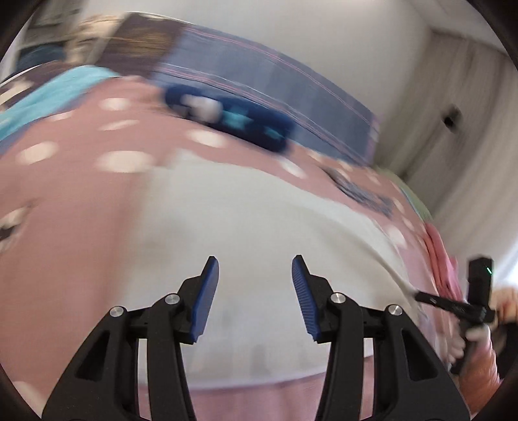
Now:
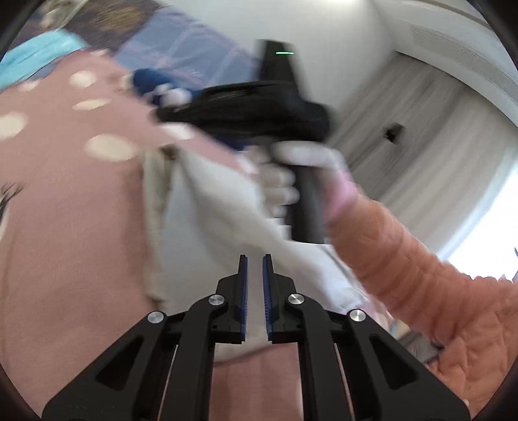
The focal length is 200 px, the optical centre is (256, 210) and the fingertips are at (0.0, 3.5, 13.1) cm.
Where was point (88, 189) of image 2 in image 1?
[94, 200]
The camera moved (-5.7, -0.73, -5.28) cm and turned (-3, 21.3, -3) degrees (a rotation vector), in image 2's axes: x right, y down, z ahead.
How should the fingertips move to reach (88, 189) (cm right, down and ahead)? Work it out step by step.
In image 1: (94, 200)
Lens distortion: too large to triangulate
Estimated depth ≈ 13.6 cm
Right of the camera ≈ -15.6 cm
Down from the camera ≈ -1.9 cm
Offset = (right, down, depth) - fingertips = (-15.6, -1.9, 13.6) - (0.0, 3.5, 13.1) = (-15.6, -5.4, 0.5) cm
Would the fingertips close on that exact spot? no
